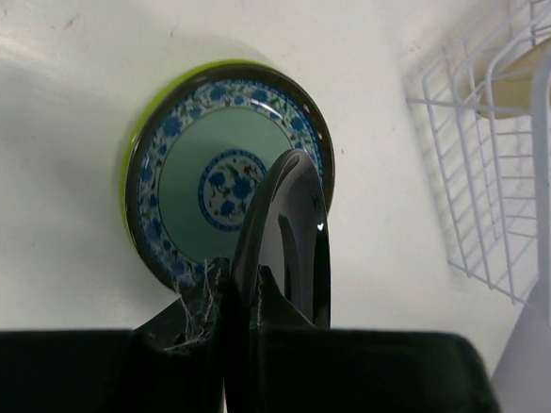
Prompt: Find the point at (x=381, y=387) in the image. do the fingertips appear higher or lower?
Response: The fingertips are higher in the image.

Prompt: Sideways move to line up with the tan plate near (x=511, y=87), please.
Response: With respect to the gripper tips, the lateral displacement of the tan plate near (x=511, y=87) is 22.5 centimetres right.

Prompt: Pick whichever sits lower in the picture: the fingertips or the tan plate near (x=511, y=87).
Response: In the picture, the fingertips appear lower than the tan plate near (x=511, y=87).

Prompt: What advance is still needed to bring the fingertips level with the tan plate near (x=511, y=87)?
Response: Depth-wise, along the approach, the tan plate near (x=511, y=87) lies in front of the fingers by 21.6 centimetres.

